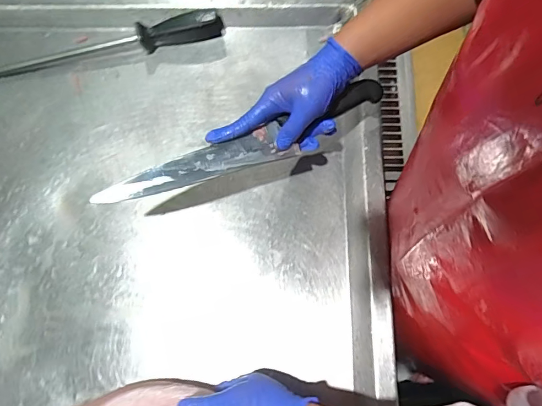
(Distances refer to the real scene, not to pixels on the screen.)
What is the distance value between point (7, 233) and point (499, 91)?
0.606 m

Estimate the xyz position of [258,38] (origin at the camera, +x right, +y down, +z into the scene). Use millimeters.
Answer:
(-18, -247, 628)

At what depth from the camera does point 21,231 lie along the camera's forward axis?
22.46 inches

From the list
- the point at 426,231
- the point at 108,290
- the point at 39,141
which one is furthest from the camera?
the point at 39,141

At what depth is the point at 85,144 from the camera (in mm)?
602

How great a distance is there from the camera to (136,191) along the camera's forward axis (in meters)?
0.466

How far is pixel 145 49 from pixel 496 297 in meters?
0.575

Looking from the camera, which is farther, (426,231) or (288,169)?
(288,169)

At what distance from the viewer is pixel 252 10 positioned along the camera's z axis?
625 millimetres

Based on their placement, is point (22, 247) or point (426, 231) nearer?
point (426, 231)

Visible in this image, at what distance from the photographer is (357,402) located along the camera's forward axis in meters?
0.486

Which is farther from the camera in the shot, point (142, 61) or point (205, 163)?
point (142, 61)

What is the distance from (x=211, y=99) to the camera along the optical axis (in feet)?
2.009

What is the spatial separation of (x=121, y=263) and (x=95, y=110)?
23.2 cm

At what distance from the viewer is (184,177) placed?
1.554 feet

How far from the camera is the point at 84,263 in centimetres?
55.8

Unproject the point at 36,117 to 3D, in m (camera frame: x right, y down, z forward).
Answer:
(-0.341, -0.123, 0.609)

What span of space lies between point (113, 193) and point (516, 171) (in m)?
0.398

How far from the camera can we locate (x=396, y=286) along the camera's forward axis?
0.486 meters

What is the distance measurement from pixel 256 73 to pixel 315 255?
0.286 meters

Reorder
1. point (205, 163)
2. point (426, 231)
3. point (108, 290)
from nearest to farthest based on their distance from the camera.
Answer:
point (426, 231)
point (205, 163)
point (108, 290)

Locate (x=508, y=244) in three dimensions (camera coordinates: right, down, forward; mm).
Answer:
(134, 24, 225)

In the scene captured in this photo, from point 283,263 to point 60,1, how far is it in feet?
1.681
